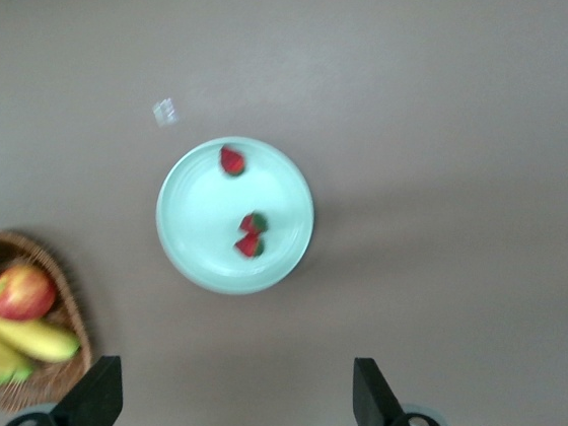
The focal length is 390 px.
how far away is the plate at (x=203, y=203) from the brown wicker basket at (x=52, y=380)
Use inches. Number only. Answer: 14
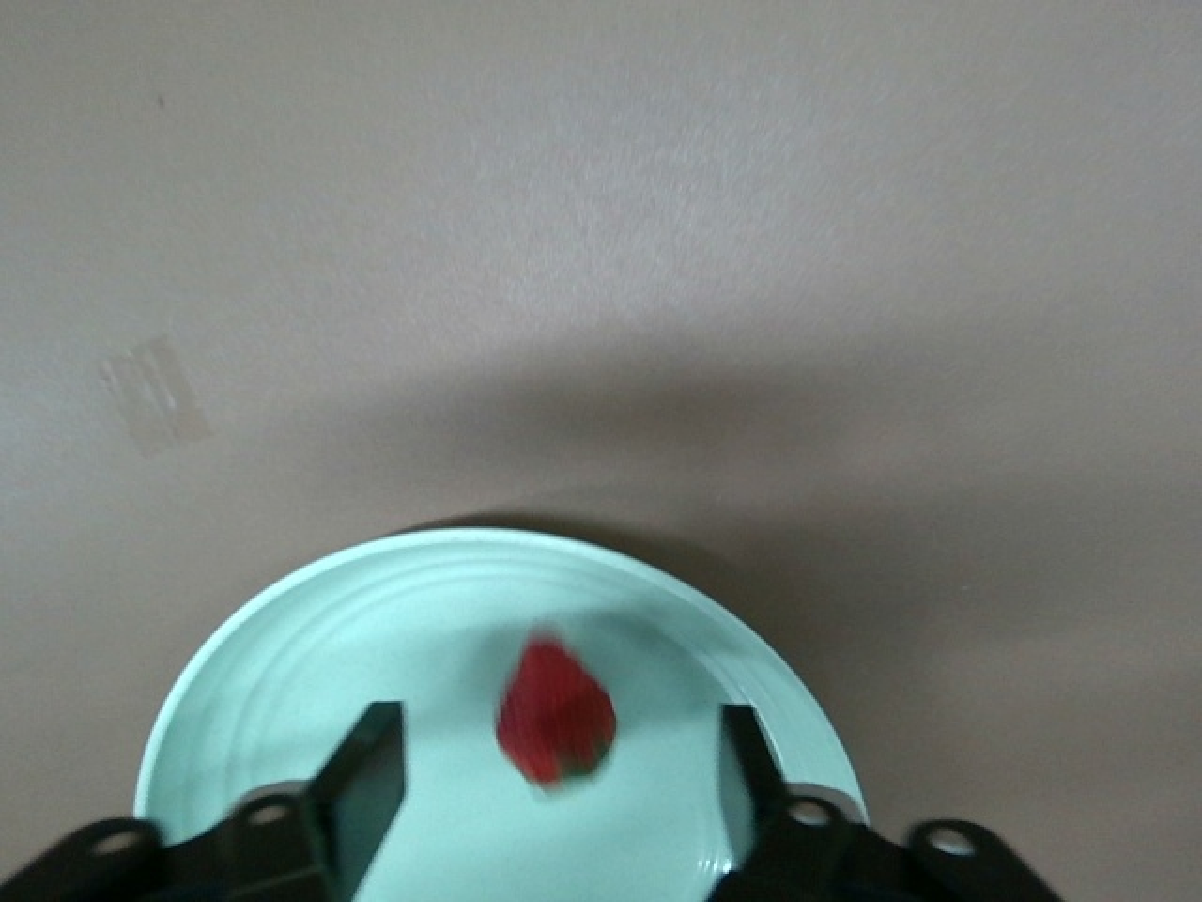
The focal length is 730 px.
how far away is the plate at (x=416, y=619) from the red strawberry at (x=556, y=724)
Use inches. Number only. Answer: 2
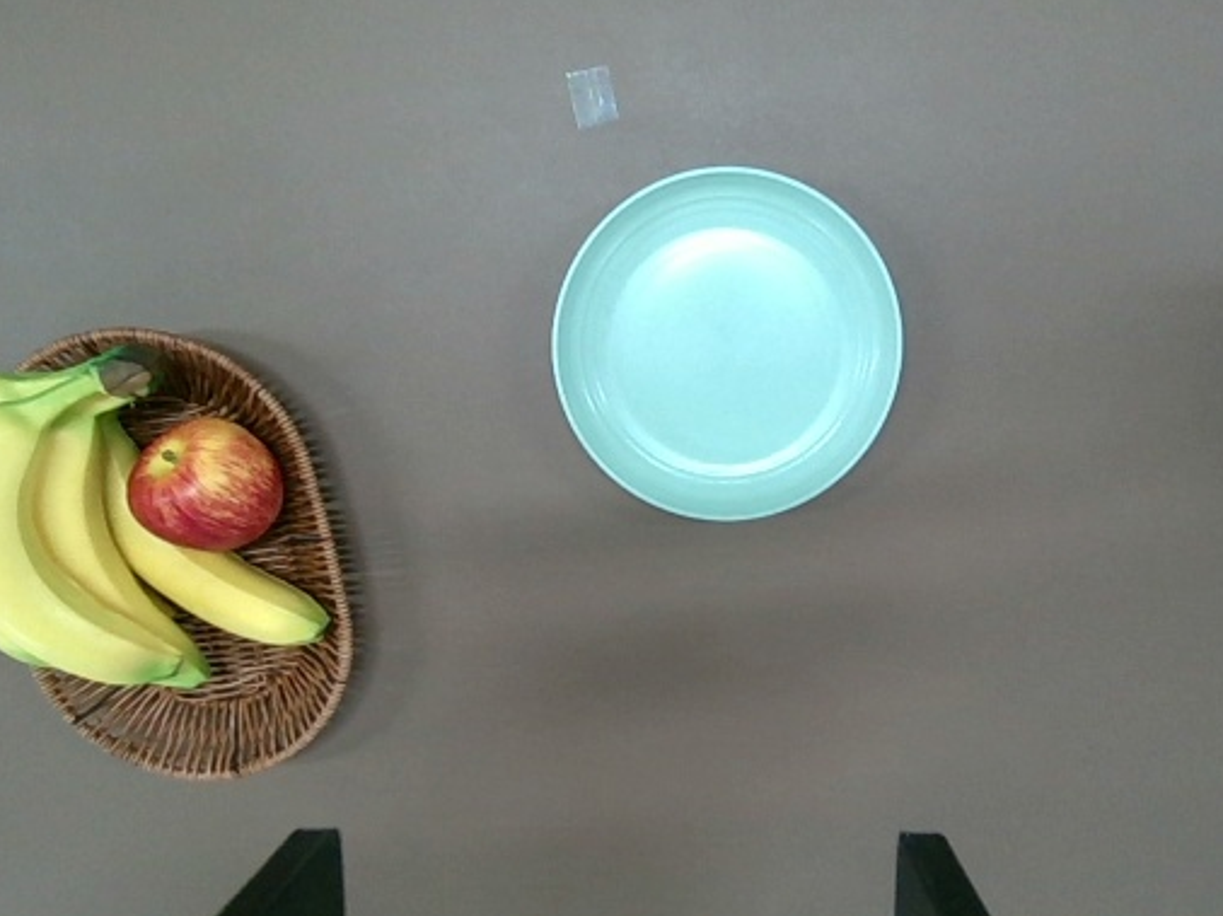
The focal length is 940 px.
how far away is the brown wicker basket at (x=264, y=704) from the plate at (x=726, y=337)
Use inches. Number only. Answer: 15
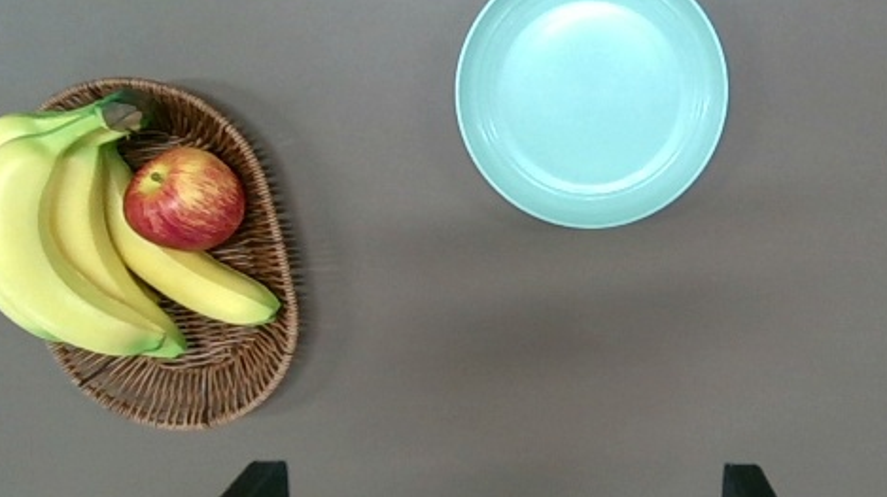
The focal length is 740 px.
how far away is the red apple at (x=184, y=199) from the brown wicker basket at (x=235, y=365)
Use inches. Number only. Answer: 6
